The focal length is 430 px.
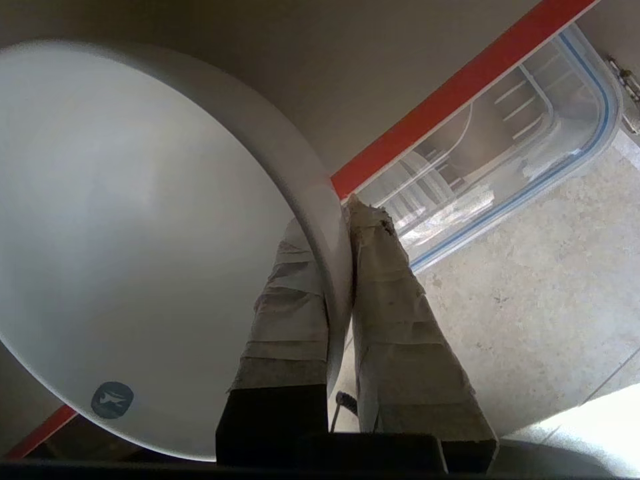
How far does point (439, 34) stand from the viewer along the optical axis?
0.14 metres

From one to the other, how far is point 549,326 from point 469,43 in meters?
0.60

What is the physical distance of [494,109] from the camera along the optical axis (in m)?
0.35

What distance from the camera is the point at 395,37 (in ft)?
0.49

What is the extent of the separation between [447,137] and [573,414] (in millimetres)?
536

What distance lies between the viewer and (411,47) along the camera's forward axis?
14.9cm

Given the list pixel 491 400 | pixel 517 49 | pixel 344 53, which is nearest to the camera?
pixel 517 49

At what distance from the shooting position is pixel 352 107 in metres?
0.16

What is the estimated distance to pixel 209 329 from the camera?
176mm

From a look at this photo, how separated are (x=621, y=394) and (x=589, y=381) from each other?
43 millimetres

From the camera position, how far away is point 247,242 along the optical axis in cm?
16.9

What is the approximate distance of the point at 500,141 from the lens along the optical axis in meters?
0.35

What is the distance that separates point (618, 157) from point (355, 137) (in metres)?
0.54

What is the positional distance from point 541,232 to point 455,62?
0.54m

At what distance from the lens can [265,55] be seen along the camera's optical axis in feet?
0.54

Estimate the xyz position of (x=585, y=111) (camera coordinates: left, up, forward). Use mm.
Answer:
(-187, 90, 310)

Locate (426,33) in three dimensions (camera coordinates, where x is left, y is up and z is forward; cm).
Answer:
(-3.6, 7.0, 14.7)

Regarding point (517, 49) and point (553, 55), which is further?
point (553, 55)

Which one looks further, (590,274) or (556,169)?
(590,274)

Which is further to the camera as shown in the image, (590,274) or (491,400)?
(491,400)

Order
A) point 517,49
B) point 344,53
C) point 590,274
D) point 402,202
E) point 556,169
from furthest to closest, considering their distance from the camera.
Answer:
point 590,274, point 402,202, point 556,169, point 344,53, point 517,49

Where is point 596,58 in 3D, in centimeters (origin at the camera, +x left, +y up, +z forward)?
(-18.8, 12.4, 30.0)
